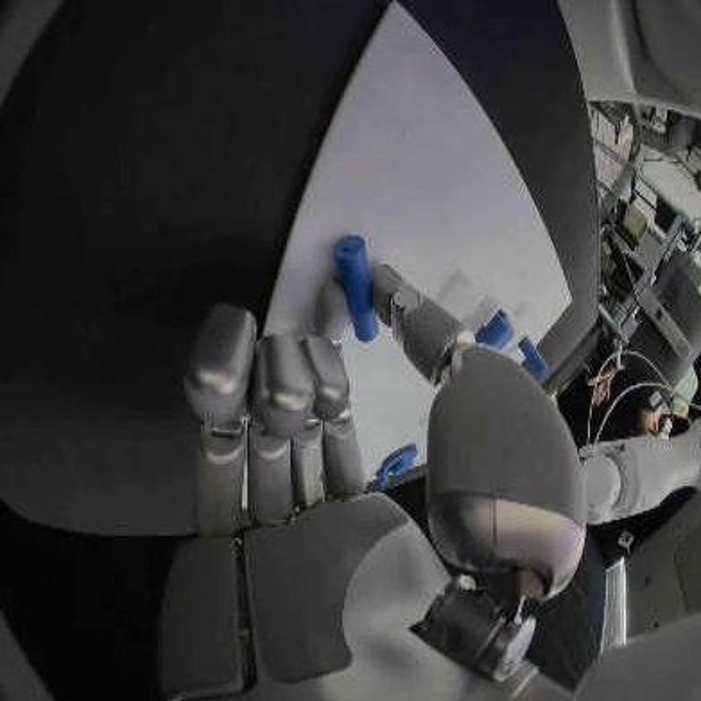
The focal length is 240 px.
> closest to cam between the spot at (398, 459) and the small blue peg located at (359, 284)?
the small blue peg located at (359, 284)
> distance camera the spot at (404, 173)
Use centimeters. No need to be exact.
10 centimeters
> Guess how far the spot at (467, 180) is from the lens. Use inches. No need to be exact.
4 inches
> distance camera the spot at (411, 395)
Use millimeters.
241 millimeters
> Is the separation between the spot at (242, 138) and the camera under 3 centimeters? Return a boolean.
false
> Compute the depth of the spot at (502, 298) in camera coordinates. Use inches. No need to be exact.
8 inches
